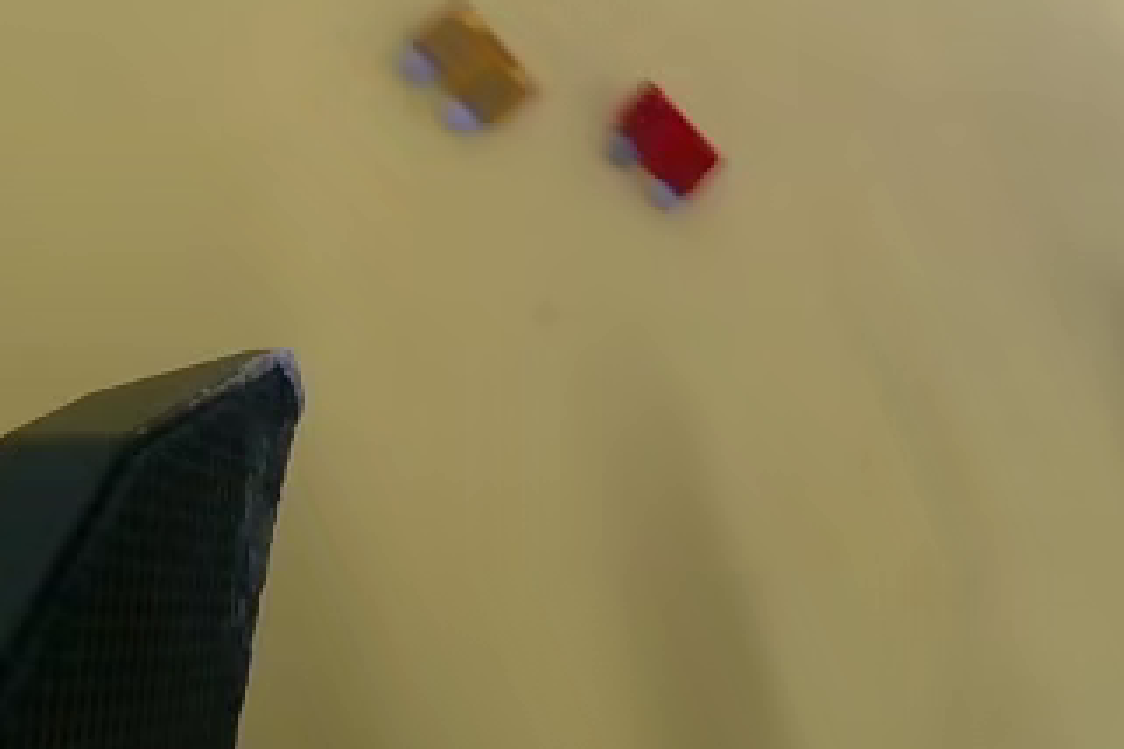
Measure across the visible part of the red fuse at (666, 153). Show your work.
Real size ≈ 1.8 cm
Endpoints: (622, 109), (699, 186)
Apparent size = √((699 − 622)² + (186 − 109)²) = 109 px
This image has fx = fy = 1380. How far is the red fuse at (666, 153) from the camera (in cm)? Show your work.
Depth = focal length × real size ÷ apparent size = 1380 × 1.8 ÷ 109 = 22.8 cm
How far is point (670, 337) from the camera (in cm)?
21.1
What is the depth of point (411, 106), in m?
0.200
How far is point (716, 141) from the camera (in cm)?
24.4
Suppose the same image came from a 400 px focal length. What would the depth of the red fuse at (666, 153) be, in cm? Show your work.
Depth = focal length × real size ÷ apparent size = 400 × 1.8 ÷ 109 = 6.6 cm
